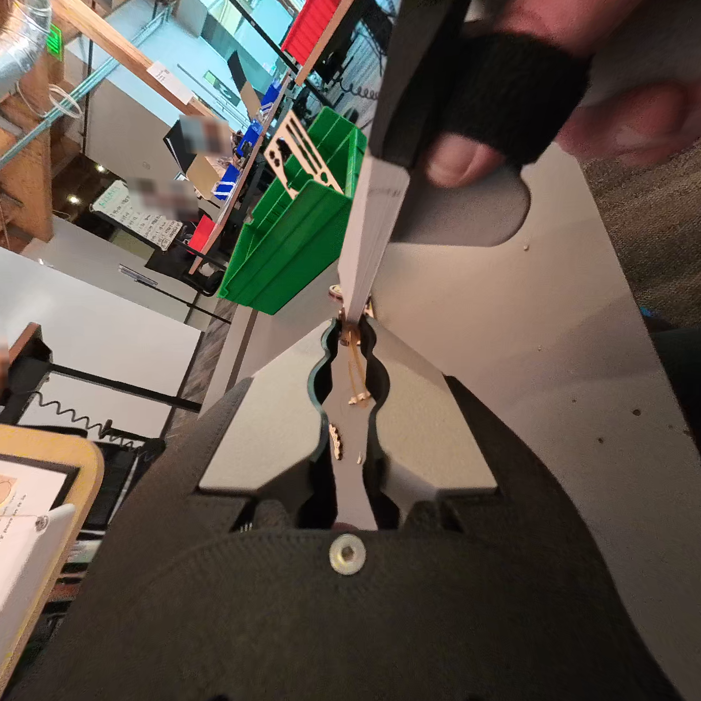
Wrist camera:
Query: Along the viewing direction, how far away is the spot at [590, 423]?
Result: 144 mm or so.
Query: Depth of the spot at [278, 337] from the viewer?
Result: Its depth is about 501 mm.
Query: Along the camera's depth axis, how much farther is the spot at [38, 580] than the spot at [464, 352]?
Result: It's 47 mm deeper.
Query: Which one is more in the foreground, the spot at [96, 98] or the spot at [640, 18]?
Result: It looks like the spot at [640, 18] is nearer.
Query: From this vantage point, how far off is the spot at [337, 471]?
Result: I'd say 264 mm.
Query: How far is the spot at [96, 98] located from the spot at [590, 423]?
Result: ~7832 mm
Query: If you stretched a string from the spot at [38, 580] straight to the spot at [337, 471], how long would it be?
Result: Looks like 281 mm.
